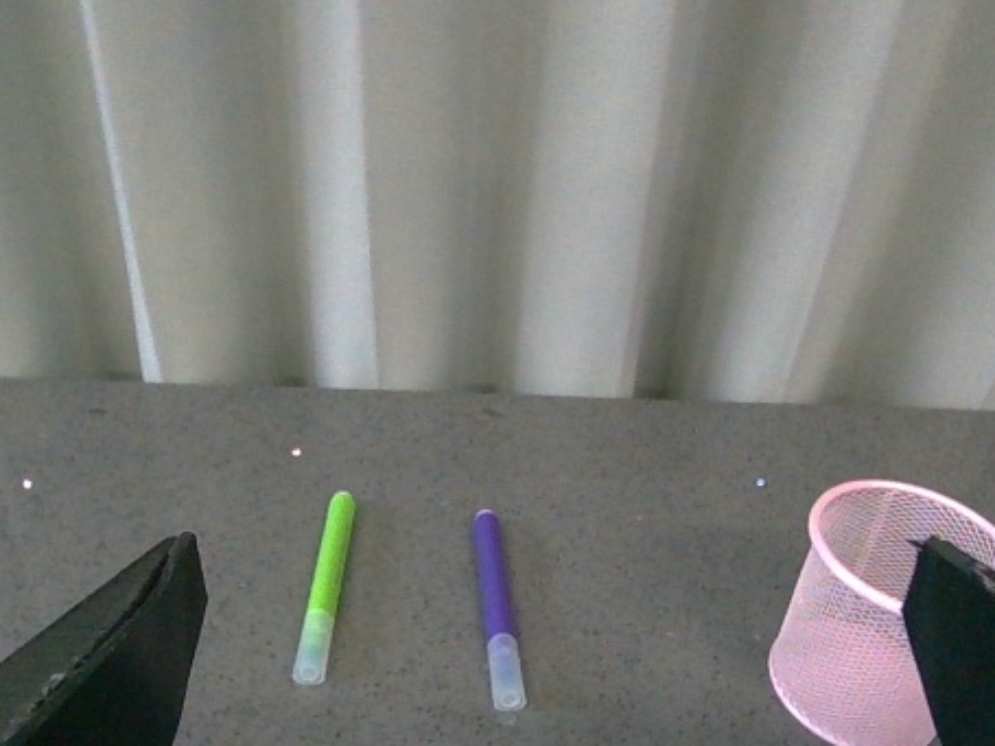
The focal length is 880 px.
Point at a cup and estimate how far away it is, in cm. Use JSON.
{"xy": [878, 615], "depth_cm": 35.7}
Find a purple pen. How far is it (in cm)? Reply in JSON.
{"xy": [497, 602], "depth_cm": 46.3}
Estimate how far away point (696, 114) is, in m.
0.570
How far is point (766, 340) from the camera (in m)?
0.634
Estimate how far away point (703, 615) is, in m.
0.470
